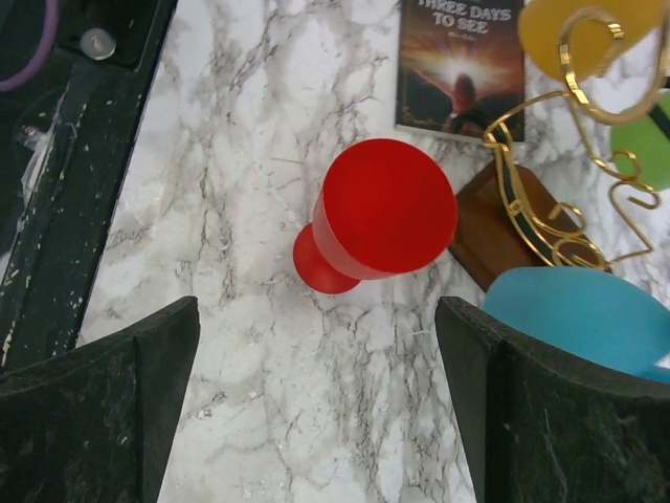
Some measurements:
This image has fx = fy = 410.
What's the z-distance of the point at (81, 367) from the camera? I need it in mm. A rough figure will do. Tell me briefly.
Its depth is about 84 mm.
From the camera, how far is the point at (411, 465)? I need it in mm. A rough figure will do. Tell me briefly.
It's 387 mm away.
Is the gap between the camera and the point at (544, 243) smaller than 540 mm? True or false?
true
From this vantage point, how far off is the point at (24, 82)? I need it in mm. A rough figure will do. Tell me briefly.
Close to 357 mm.
